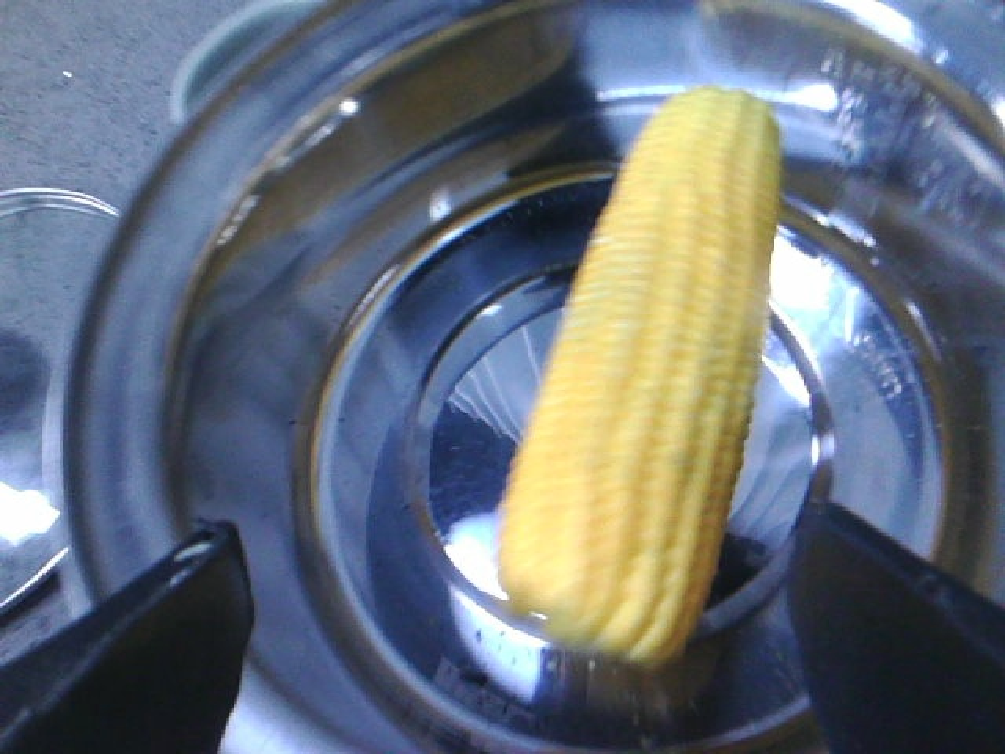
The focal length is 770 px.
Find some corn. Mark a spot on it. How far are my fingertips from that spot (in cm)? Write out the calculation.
Where the fingertips would meet: pixel (513, 569), depth ≈ 11.7 cm
Corn: pixel (630, 456), depth ≈ 15.8 cm
Forward = object depth − fingertip depth = 15.8 − 11.7 = 4.1 cm
Right of the fingertips ≈ 2.4 cm
Down from the fingertips ≈ -1.2 cm
Distance = √(forward² + right² + down²) = √(4.1² + 2.4² + (-1.2)²) = 4.9 cm
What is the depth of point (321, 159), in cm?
22.4
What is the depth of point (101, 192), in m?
0.40
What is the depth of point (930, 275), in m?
0.22
